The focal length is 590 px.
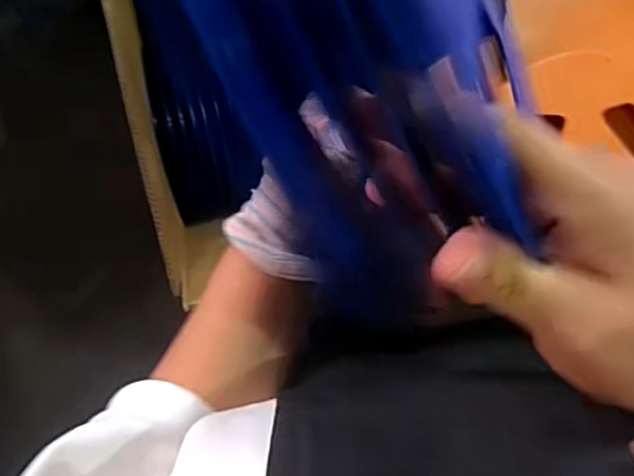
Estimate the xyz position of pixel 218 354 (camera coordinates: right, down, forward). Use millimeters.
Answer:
(-56, 60, 326)

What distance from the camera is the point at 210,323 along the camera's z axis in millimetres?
327

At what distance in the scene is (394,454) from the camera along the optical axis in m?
0.237

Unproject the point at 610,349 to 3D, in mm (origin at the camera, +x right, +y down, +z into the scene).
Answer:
(84, 31, 215)

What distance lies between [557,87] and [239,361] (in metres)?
0.593

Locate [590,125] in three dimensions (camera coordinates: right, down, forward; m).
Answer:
(0.307, -0.143, 0.784)

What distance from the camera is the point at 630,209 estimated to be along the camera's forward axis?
8.19 inches

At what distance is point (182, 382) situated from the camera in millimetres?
329

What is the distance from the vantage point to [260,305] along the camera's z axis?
0.329m

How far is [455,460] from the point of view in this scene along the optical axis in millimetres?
232

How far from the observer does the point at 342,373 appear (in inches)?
11.58

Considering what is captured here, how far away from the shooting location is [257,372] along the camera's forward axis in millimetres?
346

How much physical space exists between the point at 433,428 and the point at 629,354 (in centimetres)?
6.9

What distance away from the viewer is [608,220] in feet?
0.676
